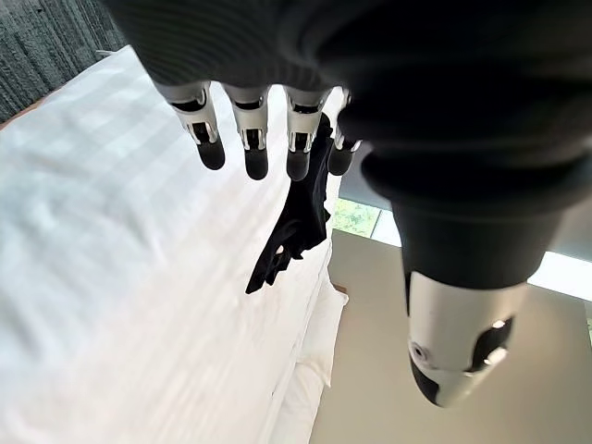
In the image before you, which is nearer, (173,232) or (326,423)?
(173,232)

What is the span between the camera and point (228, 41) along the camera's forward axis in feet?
0.216

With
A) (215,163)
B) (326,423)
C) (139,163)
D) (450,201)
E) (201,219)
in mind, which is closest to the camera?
(450,201)

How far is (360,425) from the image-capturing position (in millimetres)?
1337

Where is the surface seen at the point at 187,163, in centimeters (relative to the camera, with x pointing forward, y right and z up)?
(29.8, -11.8, 7.8)

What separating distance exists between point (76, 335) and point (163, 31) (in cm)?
22.9

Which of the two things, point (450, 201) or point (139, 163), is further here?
point (139, 163)

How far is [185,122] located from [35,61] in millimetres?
713

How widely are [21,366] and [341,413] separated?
4.744 feet

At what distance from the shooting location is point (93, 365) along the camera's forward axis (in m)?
0.221

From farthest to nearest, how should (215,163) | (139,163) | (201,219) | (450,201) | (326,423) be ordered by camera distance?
(326,423) → (201,219) → (139,163) → (215,163) → (450,201)

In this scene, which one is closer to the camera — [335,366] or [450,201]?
[450,201]

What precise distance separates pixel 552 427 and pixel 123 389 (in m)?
1.876

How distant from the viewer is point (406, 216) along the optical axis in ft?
0.236

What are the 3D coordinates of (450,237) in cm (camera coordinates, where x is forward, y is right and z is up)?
(6.8, 3.5, 0.0)

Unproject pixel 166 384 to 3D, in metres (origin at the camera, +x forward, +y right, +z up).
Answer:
(0.304, -0.141, -0.152)

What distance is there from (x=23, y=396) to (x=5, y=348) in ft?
0.107

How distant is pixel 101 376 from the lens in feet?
0.746

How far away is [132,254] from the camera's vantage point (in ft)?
0.805

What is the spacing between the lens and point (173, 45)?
0.070m

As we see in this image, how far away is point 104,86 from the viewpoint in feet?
1.025

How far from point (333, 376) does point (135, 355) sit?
4.582 feet

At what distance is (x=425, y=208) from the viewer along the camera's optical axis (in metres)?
0.066
